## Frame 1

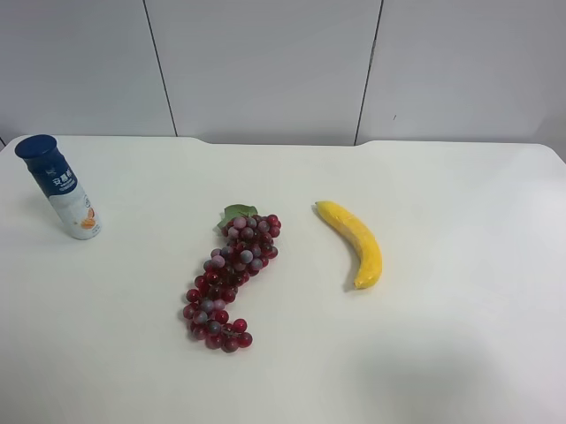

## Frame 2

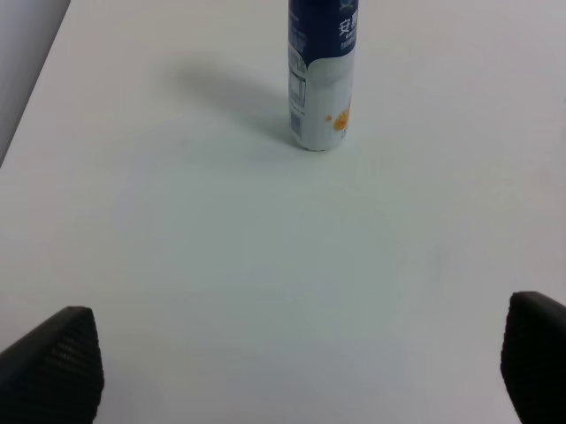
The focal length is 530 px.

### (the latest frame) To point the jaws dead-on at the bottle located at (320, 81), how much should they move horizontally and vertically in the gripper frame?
0.022 m to the right, then 0.022 m up

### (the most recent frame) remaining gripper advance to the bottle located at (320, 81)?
Approx. 0.254 m

